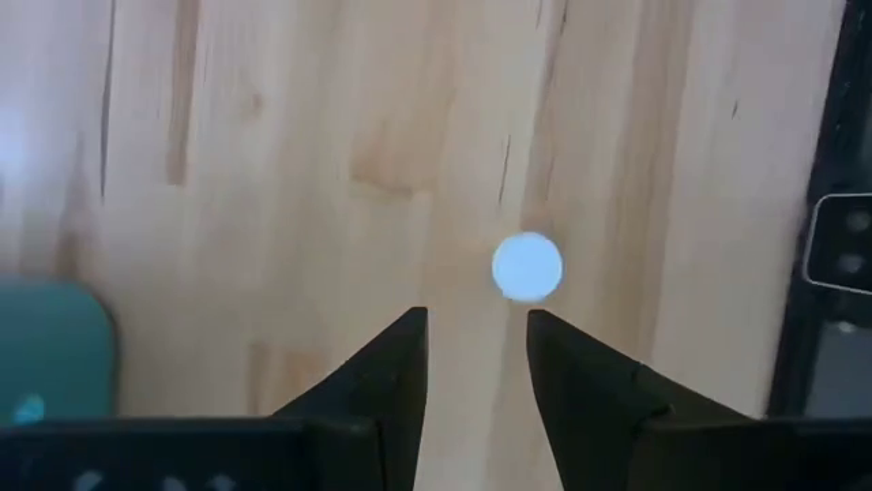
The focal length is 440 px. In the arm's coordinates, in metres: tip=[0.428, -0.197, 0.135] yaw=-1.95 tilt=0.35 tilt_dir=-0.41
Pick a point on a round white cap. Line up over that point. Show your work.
Round white cap: at (527, 266)
Going straight down, the gripper lands at: (457, 286)
Error right in the image ≈ 0.024 m
Error up in the image ≈ 0.012 m
Image right, in the arm's axes = (cos(yaw), sin(yaw)) = (cos(-1.95), sin(-1.95)) = (-0.370, -0.929)
Image up, in the arm's axes = (-sin(yaw), cos(yaw)) = (0.929, -0.370)
Move = error right × image right + error up × image up = 0.024 × (-0.370, -0.929) + 0.012 × (0.929, -0.370) = (0.002, -0.027) m
Target = tip + move = (0.428, -0.197) + (0.002, -0.027) = (0.430, -0.224) m
Distance to move = √(0.002² + (-0.027)²) = 0.027 m
Lined up to begin with (within 0.02 m)? 0.027 ≥ 0.02, so no
